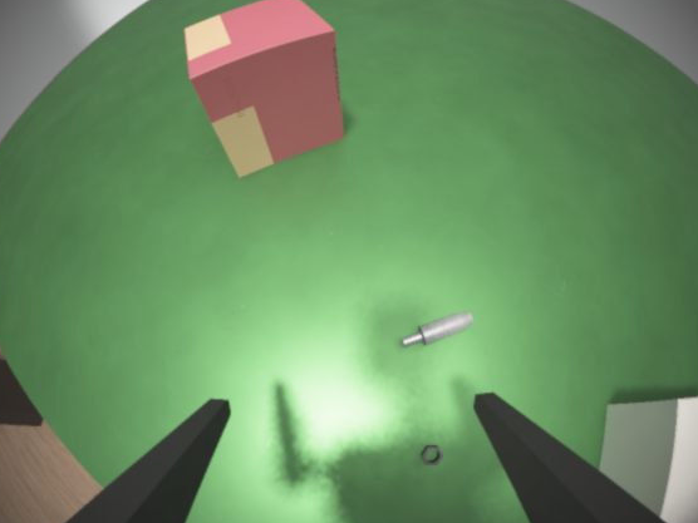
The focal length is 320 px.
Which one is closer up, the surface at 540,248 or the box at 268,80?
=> Looks like the box at 268,80.
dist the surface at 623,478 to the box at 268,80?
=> It's about 29.1 cm.
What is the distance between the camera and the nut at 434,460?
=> 13.4 cm from the camera.
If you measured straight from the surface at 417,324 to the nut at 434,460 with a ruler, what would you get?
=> Roughly 7.2 cm in a straight line.
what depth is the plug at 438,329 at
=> Somewhere near 15.3 cm.
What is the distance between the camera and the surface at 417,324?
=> 16.5 cm from the camera.
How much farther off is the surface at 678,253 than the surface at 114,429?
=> The surface at 678,253 is farther by 3.1 cm.
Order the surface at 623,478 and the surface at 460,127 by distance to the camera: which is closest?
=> The surface at 623,478 is nearer the lens.
